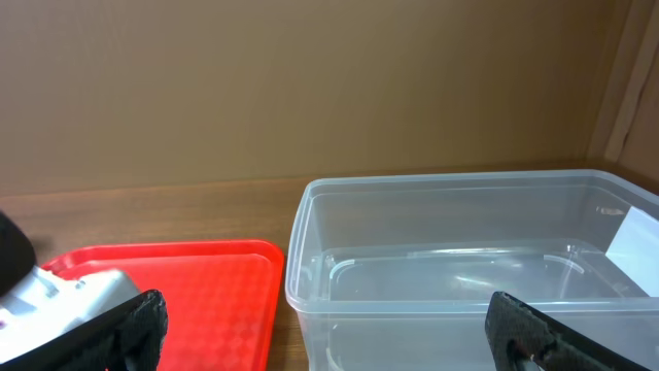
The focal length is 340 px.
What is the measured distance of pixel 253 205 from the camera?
53.1cm

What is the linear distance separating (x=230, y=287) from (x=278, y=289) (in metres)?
0.055

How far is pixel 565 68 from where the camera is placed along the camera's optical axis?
1.792ft

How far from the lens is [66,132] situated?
1.855ft

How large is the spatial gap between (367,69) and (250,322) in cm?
40.8

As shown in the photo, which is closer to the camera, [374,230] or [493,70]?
[374,230]

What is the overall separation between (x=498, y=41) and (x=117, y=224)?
654mm

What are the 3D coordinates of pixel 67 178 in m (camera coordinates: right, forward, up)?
(-0.473, 0.604, 0.010)

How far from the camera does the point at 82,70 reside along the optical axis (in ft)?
1.711

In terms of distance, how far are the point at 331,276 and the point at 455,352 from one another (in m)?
0.158

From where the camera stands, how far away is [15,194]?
2.013ft

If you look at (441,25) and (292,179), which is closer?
(441,25)

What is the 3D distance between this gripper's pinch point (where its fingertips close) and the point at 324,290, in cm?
26.9

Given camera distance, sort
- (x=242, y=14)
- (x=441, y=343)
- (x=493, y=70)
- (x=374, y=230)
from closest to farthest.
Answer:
(x=441, y=343) < (x=374, y=230) < (x=242, y=14) < (x=493, y=70)

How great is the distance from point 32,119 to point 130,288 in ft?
1.783

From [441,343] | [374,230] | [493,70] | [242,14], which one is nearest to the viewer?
[441,343]

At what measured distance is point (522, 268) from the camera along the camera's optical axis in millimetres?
365

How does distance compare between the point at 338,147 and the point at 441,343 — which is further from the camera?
the point at 338,147

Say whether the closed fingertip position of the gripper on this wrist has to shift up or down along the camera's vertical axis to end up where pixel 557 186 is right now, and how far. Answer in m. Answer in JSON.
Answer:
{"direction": "up", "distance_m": 0.033}

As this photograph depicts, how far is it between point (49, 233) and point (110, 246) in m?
0.150

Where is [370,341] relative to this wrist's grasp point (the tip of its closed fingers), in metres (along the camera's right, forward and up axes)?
(0.032, 0.146, -0.079)

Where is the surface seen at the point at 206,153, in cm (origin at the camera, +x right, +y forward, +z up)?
(-21.3, 59.1, 5.5)

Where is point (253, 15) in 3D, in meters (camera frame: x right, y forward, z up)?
(-0.108, 0.495, 0.250)

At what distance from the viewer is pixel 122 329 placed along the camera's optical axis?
75 millimetres

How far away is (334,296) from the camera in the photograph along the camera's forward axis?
346 millimetres

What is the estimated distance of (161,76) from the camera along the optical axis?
0.529 m

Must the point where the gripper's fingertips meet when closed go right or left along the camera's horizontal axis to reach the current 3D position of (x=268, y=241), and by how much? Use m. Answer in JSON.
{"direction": "left", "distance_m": 0.072}
